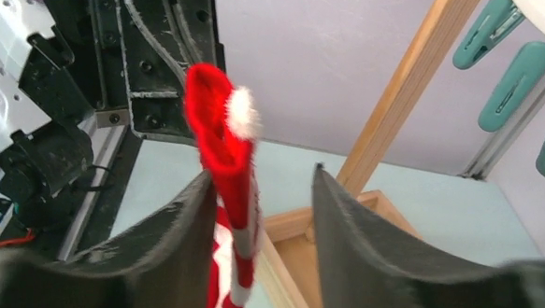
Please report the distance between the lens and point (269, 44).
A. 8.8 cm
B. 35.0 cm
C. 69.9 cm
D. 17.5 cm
C
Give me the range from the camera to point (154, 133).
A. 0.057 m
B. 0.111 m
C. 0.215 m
C
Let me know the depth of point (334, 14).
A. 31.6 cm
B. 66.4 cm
B
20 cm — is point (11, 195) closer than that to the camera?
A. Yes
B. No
B
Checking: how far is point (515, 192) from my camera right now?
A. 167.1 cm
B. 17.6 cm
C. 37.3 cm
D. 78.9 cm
D
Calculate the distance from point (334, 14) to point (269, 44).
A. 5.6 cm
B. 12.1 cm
B
